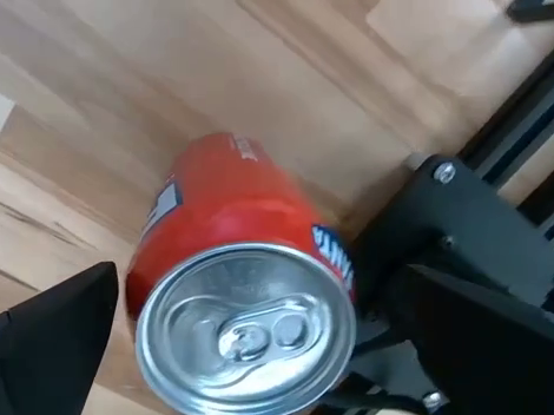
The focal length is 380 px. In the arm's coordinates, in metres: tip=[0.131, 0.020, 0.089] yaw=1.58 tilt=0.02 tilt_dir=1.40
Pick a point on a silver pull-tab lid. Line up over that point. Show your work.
Silver pull-tab lid: at (244, 313)
Where the gripper would land: (271, 277)
Offset right in the picture ≈ -0.008 m
Offset up in the picture ≈ -0.004 m
Picture right, in the arm's axes = (cos(yaw), sin(yaw)) = (cos(1.58), sin(1.58)) = (-0.009, 1.000)
Picture up, in the arm's axes = (-sin(yaw), cos(yaw)) = (-1.000, -0.009)
Move = offset right × picture right + offset up × picture up = -0.008 × (-0.009, 1.000) + (-0.004) × (-1.000, -0.009) = (0.004, -0.008) m
Target = tip + move = (0.131, 0.020) + (0.004, -0.008) = (0.135, 0.012) m
Distance to move = √(0.004² + (-0.008)²) = 0.009 m
Lined up before moving (within 0.02 m)? 0.009 < 0.02, so yes
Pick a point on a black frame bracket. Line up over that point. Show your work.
Black frame bracket: at (492, 255)
Where the gripper would land: (271, 277)
Offset right in the picture ≈ 0.131 m
Offset up in the picture ≈ -0.039 m, after correcting for the viewing angle (in raw pixels, the point is above the landing spot)
Picture right, in the arm's axes = (cos(yaw), sin(yaw)) = (cos(1.58), sin(1.58)) = (-0.009, 1.000)
Picture up, in the arm's axes = (-sin(yaw), cos(yaw)) = (-1.000, -0.009)
Move = offset right × picture right + offset up × picture up = 0.131 × (-0.009, 1.000) + (-0.039) × (-1.000, -0.009) = (0.038, 0.131) m
Target = tip + move = (0.131, 0.020) + (0.038, 0.131) = (0.169, 0.151) m
Distance to move = √(0.038² + 0.131²) = 0.136 m
Lined up before moving (within 0.02 m)? 0.136 ≥ 0.02, so no
